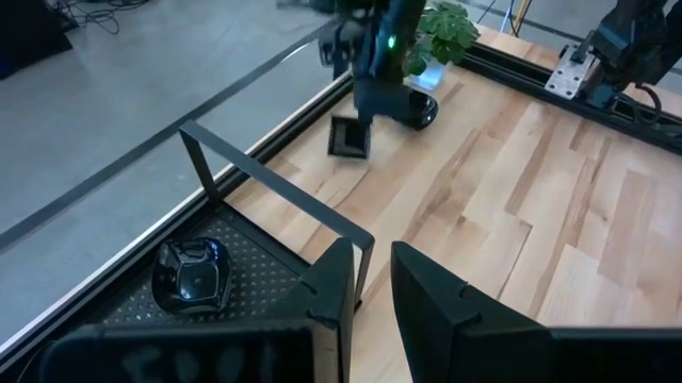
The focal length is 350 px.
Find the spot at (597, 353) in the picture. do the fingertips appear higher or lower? higher
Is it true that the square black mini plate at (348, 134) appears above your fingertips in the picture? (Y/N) Y
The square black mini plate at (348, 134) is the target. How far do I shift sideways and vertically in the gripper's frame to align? left: 0.2 inches, then down: 1.6 inches
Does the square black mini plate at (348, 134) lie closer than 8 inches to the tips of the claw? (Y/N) N
